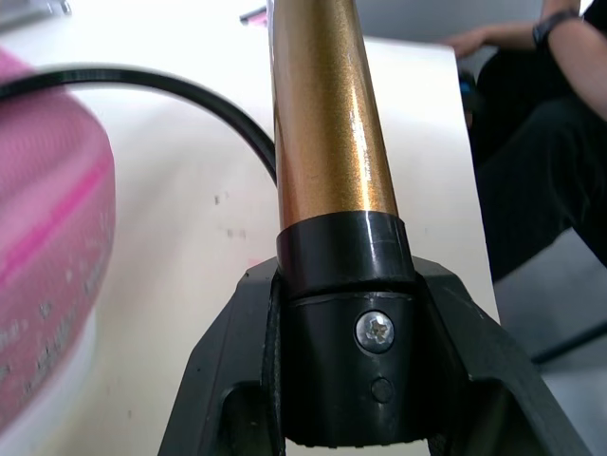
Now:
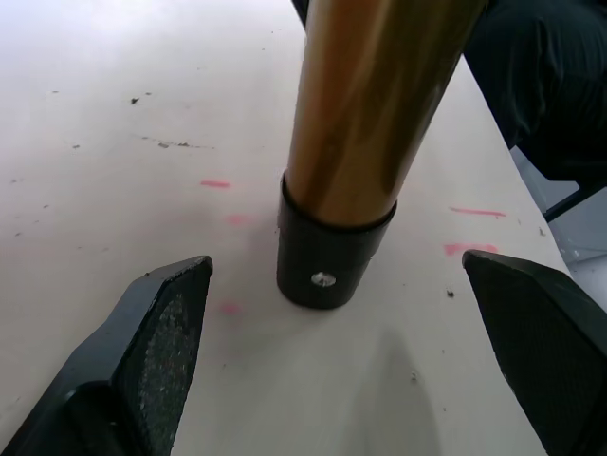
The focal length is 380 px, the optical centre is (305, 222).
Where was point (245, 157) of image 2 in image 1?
hidden
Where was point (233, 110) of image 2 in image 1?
hidden
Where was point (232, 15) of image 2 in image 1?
hidden
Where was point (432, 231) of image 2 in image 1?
hidden
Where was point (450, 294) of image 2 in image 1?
hidden
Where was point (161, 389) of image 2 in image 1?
on the gripper
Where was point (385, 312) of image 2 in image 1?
hidden
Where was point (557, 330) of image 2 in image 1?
on the gripper
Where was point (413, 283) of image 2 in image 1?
hidden
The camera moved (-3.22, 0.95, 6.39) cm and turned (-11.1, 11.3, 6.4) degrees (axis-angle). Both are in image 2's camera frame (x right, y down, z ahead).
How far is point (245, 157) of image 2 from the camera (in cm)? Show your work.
Match in image 1: hidden, so can't triangulate
Estimated depth ~ 15.3 cm
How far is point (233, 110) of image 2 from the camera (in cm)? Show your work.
Match in image 1: hidden, so can't triangulate
Estimated depth ~ 17.1 cm
